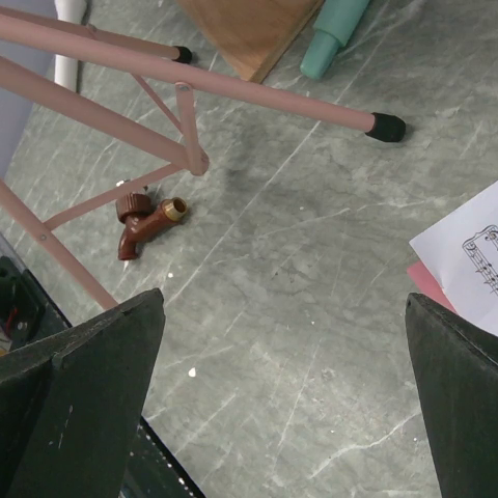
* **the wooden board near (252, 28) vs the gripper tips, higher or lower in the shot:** higher
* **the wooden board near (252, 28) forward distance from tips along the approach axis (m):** 0.381
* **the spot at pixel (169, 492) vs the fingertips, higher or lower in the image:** lower
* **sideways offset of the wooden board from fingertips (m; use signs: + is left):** +0.043
